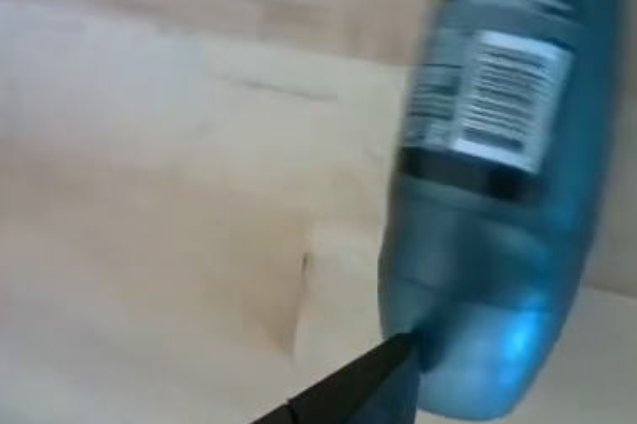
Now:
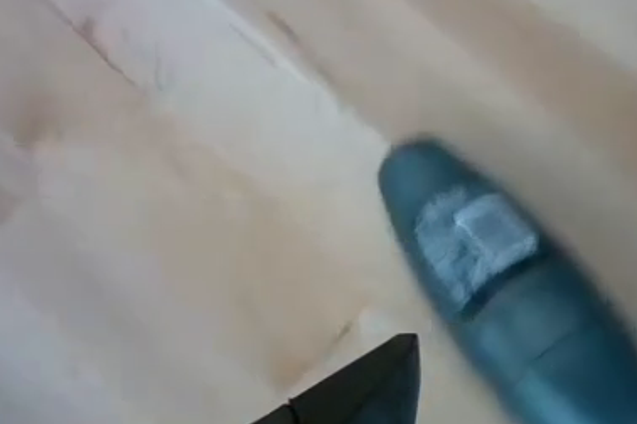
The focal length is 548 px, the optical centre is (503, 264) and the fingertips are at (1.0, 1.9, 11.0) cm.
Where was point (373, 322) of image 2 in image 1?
[327, 238]
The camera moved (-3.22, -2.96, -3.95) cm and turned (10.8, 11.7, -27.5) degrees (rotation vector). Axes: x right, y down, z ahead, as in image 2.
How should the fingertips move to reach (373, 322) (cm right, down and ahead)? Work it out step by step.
In image 1: (327, 238)
Lens distortion: small
Without the rotation = (327, 238) rotated by (-10.8, -11.7, 27.5) degrees = (209, 227)
Disparity in x = 209 - 373 = -164 px
Pixels from centre = 209 - 503 = -294 px
Depth = (focal length * move right - pixels from centre * move ahead) / disparity = (548 * (-3.22) - (-294) * (-3.95)) / (-164) = (-1764.56 - 1161.3) / (-164) = -2925.86 / (-164) = 17.8 cm
Right of the camera = (x - centre x) * depth / focal length = (373 - 503) * 17.8 / 548 = -4.2 cm
Down from the camera = (y - centre y) * depth / focal length = (322 - 264) * 17.8 / 548 = 1.9 cm
Offset = (right, down, depth) - fingertips = (-4.2, 1.9, 17.8) - (1.0, 1.9, 11.0) = (-5.2, 0.0, 6.8) cm
Between the fingers? no
